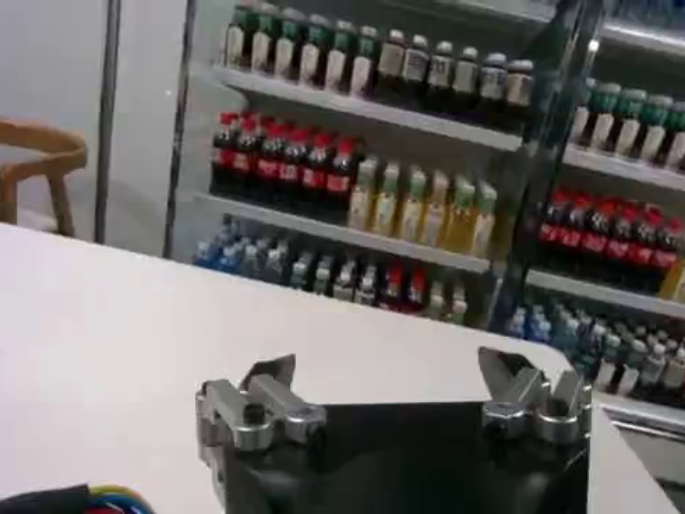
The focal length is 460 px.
Is the distance from the camera to point 257,81 greater than the distance to point 106,158?
A) No
B) Yes
Answer:
A
What's the distance between point 334,168 and point 106,158?
A) 121 centimeters
B) 228 centimeters
Answer:
A
Work out how far point 380,354 is from the camera's viewpoint.
A) 98 centimeters
B) 53 centimeters
C) 15 centimeters
D) 28 centimeters
Answer:
B
In this photo, does point 314,348 lie less than 20 centimeters from the point the shot was taken from?
A) Yes
B) No
Answer:
B
Length of the straight line joining point 314,348 and point 380,354?
A) 8 centimeters
B) 12 centimeters
Answer:
A
Taking 90 centimeters as the threshold, is point 161,215 beyond it from the camera?
A) No
B) Yes
Answer:
B
